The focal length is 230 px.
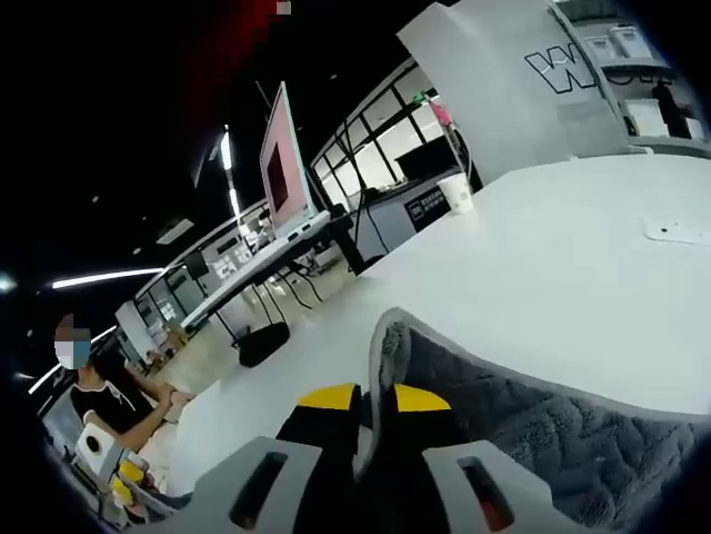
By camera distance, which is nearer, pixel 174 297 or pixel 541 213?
pixel 541 213

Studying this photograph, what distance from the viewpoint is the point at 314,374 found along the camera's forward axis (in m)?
0.229

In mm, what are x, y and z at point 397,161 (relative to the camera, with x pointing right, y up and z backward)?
(435, 1912, -3484)

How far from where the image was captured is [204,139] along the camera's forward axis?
375mm

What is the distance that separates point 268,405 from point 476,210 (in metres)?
0.509

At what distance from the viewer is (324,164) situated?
16.735 feet

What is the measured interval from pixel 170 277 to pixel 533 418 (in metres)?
6.105

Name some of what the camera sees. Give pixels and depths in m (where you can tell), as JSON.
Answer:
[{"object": "paper cup", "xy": [453, 191], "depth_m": 0.473}, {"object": "seated person", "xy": [94, 395]}, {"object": "towel", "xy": [556, 434]}]

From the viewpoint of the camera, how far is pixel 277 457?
0.169 feet

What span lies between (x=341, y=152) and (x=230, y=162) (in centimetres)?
246.4

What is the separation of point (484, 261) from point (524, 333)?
5.37 inches

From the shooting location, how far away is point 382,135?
142.35 inches

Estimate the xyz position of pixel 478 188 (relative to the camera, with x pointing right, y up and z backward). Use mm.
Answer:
(1178, 990, -2245)

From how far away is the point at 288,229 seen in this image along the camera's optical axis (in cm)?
45.4

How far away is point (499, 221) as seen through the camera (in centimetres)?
34.6

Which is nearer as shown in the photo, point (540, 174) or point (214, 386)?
point (214, 386)

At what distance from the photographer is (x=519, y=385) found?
106mm

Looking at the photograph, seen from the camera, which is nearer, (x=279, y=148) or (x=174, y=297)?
(x=279, y=148)
